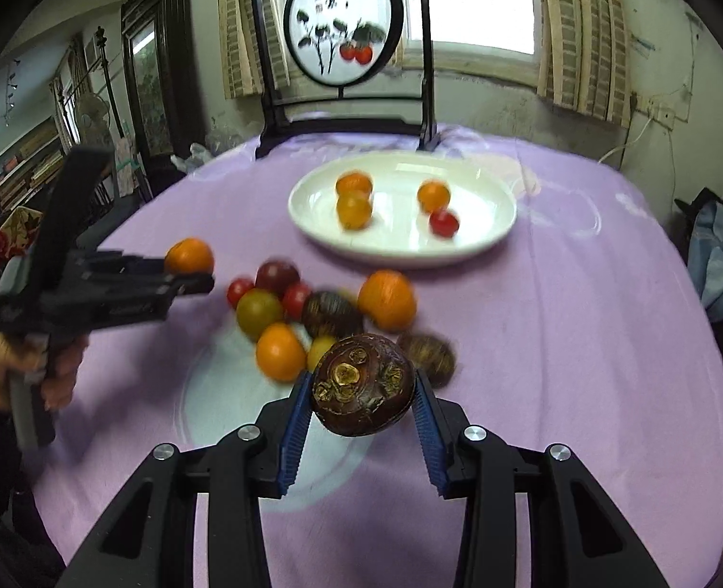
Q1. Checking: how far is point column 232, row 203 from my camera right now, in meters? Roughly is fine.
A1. 0.40m

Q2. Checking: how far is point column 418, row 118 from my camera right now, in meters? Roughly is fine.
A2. 1.00m

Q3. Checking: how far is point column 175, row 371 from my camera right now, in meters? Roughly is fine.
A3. 0.21m

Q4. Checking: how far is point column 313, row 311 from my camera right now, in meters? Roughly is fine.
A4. 0.19m

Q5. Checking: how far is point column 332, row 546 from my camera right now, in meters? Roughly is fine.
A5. 0.12m

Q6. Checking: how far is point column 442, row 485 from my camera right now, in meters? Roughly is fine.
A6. 0.06m

